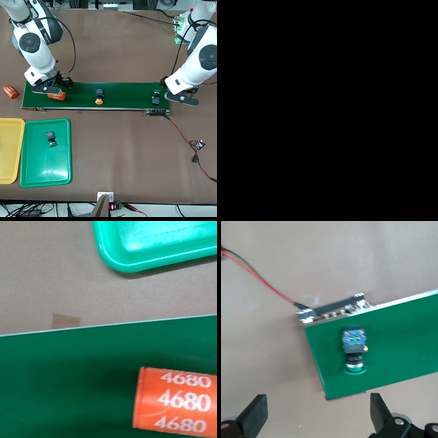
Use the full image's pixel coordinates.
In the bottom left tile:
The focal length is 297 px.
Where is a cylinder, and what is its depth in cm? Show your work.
Position in the image: (193, 403)
Edges: (190, 435), (198, 373)
Size in pixels = sqrt((198 - 190)^2 + (435 - 373)^2) = 63 px
True size ≈ 3.7 cm
Distance = focal length * true size / size in pixels = 297 * 3.7 / 63 = 17.4 cm
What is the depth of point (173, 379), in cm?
17.6
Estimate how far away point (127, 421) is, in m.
0.246
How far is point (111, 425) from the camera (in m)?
0.246
